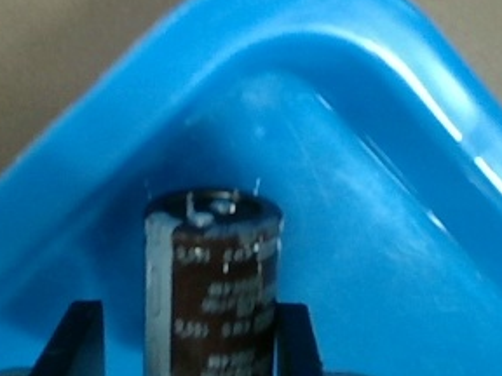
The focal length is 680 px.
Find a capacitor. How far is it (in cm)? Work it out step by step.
Location: (211, 239)
Endpoints: (147, 311), (274, 311)
Size in the image = 274 - 147 = 127 px
Physical size: about 2.6 cm
Depth = focal length * physical size / size in the image = 680 * 2.6 / 127 = 13.9 cm
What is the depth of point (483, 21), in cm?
16.3
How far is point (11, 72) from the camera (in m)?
0.152
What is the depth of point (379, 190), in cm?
16.6
